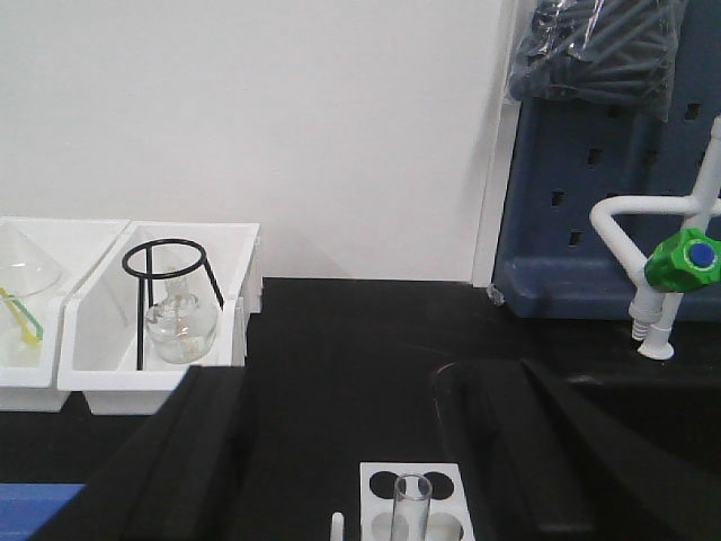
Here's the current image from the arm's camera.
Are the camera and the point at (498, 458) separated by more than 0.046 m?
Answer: yes
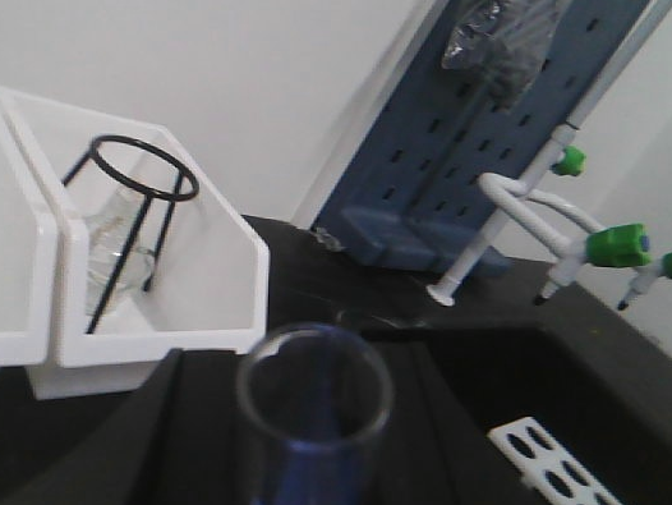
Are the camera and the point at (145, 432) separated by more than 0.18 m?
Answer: no
